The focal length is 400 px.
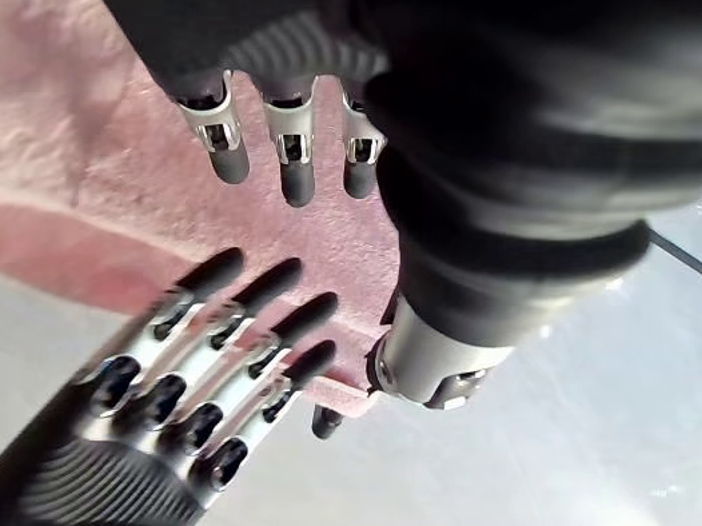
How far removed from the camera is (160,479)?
0.399 ft

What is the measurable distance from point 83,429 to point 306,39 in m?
0.117

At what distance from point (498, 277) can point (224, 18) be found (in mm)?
68

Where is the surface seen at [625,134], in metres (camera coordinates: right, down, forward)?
(0.032, -0.015, 0.047)

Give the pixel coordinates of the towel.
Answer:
[30, 150]

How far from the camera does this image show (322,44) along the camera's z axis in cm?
7.0

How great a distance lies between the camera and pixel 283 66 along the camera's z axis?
0.271 ft

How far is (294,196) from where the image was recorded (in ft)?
0.689

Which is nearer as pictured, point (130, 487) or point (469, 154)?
point (469, 154)

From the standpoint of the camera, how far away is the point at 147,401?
0.429ft

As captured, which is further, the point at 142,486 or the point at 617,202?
the point at 142,486

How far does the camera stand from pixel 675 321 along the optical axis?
32.6cm

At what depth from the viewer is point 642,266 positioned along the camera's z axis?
0.302 meters

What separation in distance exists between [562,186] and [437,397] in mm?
90

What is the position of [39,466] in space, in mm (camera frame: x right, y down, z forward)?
(-86, 56, 112)

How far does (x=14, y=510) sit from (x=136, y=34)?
4.80 inches

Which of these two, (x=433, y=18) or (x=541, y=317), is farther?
(x=541, y=317)

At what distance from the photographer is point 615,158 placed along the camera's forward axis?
0.049 meters
